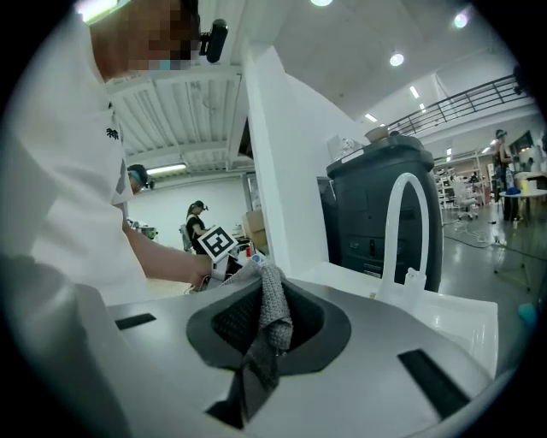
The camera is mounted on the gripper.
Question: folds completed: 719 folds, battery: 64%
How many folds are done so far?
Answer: 719 folds have been completed so far.

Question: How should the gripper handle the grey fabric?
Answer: Pinch it firmly through a fold and move it slowly so the loose end doesn't snag.

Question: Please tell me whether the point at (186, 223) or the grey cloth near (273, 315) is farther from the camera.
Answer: the point at (186, 223)

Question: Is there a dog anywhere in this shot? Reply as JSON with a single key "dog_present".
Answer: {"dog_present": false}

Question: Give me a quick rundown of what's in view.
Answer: This is a fisheye view of a bright indoor workspace with white walls and ceiling lights. A person in a white top stands close on the left, with a piece of grey cloth held at the gripper in front. Other people are working in the background, and a large dark bin-like container sits to the right of a white pillar.

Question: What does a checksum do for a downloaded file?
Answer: It lets you check that the file wasn't corrupted or changed by comparing a computed value with the expected one.

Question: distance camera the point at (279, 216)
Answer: about 0.6 metres

